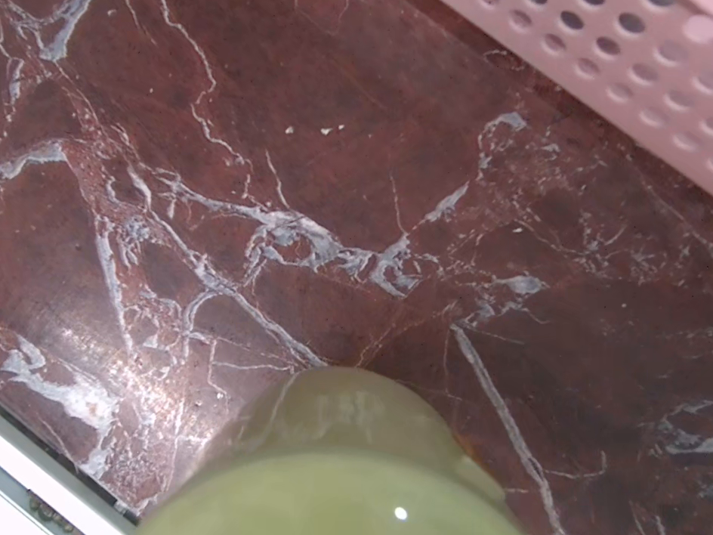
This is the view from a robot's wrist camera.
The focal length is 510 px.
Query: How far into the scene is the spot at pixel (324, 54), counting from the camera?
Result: Somewhere near 22.3 centimeters.
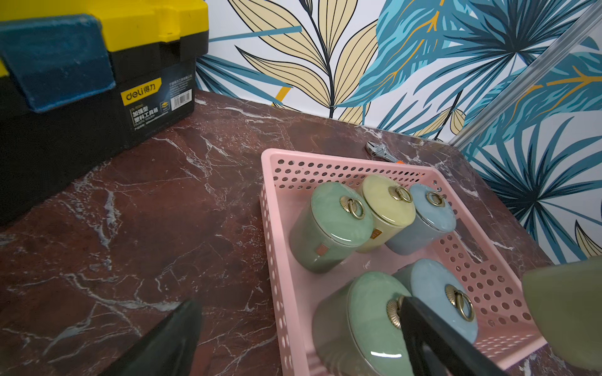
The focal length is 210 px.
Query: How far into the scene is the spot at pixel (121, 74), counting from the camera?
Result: Somewhere near 20.8 centimeters.
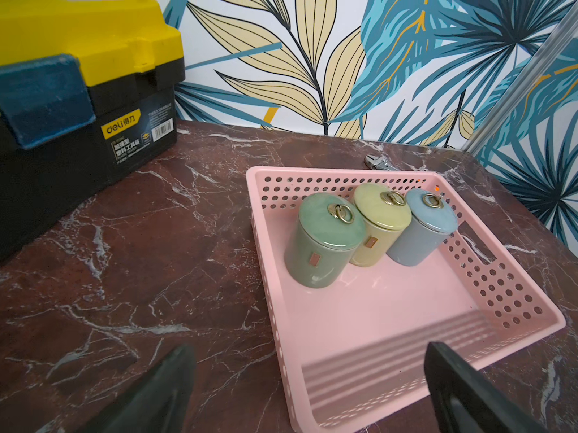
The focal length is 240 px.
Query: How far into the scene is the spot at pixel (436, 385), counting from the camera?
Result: Somewhere near 8.3 centimeters.
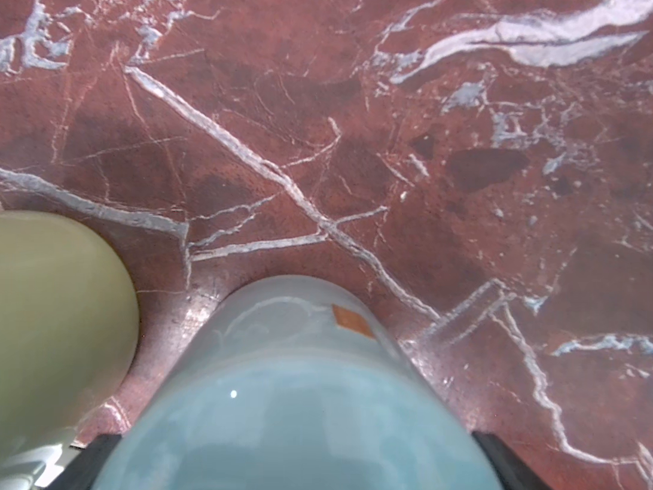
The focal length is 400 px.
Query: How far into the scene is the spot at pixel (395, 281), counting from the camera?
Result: Somewhere near 15.7 centimeters.
